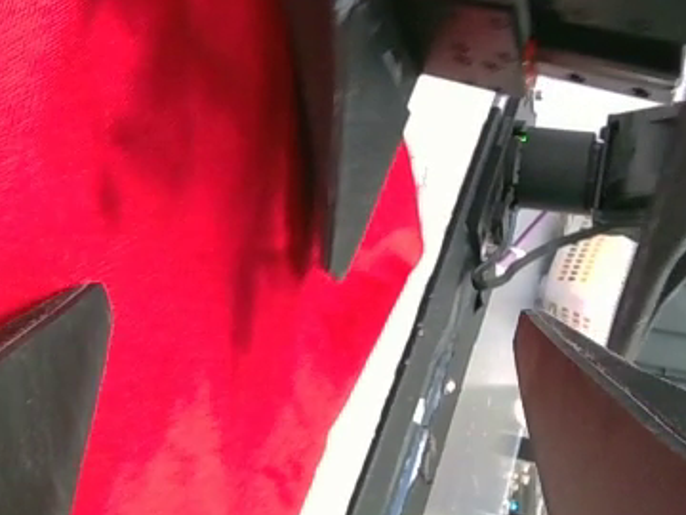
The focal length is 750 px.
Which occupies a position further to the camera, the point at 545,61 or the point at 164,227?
the point at 545,61

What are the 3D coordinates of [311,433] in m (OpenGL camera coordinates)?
(-0.011, -0.063, -0.271)

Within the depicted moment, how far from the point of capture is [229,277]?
8.10 inches

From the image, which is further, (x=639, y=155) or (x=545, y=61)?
(x=639, y=155)

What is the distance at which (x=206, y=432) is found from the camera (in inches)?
8.09

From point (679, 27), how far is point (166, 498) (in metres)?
0.173

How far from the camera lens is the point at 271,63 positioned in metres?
0.210

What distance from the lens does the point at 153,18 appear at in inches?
6.30

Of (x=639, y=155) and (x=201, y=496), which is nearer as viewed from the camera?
(x=201, y=496)

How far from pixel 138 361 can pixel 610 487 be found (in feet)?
0.366

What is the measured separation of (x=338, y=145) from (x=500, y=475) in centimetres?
66.9

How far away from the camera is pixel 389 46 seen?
0.229 m

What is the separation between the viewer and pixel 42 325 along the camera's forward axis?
0.412 ft

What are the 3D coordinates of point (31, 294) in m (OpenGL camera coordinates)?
(-0.059, -0.007, -0.140)

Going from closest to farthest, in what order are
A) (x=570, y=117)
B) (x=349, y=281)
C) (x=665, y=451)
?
(x=665, y=451)
(x=349, y=281)
(x=570, y=117)

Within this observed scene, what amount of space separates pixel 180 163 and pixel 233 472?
98 millimetres

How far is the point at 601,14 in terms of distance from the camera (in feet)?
0.608

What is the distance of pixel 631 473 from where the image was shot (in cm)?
9.0

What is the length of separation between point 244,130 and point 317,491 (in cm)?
16.4

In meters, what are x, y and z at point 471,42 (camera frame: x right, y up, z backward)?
(0.039, 0.065, -0.223)

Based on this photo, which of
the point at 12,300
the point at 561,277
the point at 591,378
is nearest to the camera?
the point at 591,378

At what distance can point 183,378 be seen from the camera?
0.192m

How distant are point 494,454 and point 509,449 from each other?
0.112m
